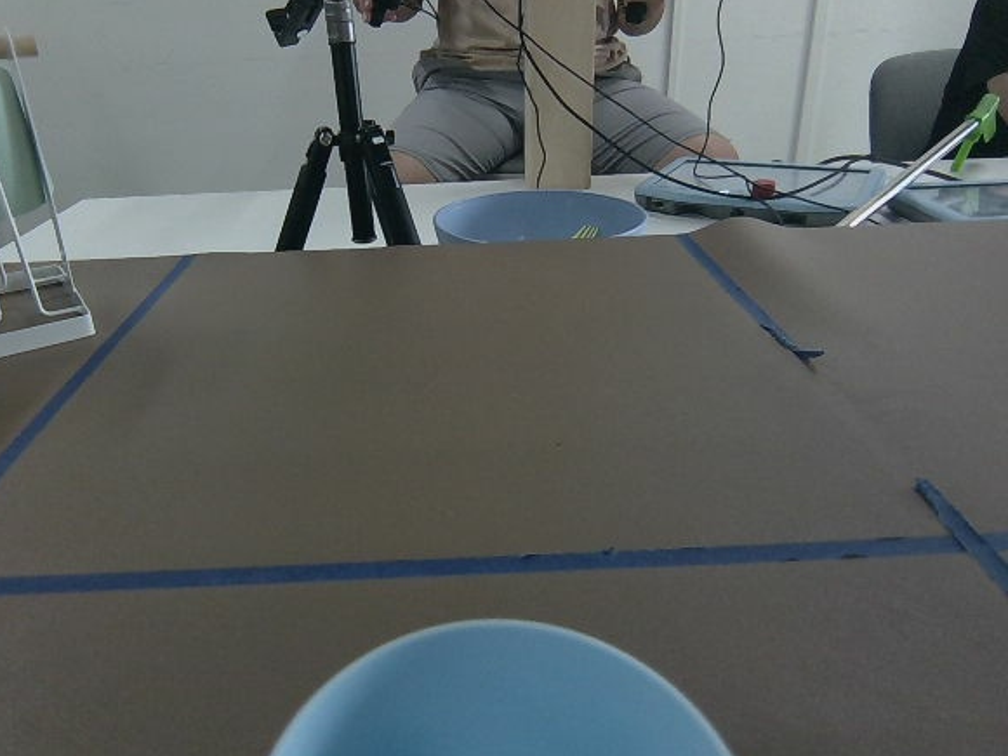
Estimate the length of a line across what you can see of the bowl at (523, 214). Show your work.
Physical size ≈ 19.7 cm
Edges: (434, 219), (643, 211)
Apparent size = √((643 − 434)² + (219 − 211)²) = 209 px
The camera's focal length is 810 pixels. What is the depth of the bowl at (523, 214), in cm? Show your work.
Distance = focal length × physical size ÷ apparent size = 810 × 19.7 ÷ 209 = 76.3 cm
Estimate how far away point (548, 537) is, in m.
0.32
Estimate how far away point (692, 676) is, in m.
0.25
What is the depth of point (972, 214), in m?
0.93
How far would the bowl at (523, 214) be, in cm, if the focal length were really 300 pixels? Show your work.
Distance = focal length × physical size ÷ apparent size = 300 × 19.7 ÷ 209 = 28.3 cm
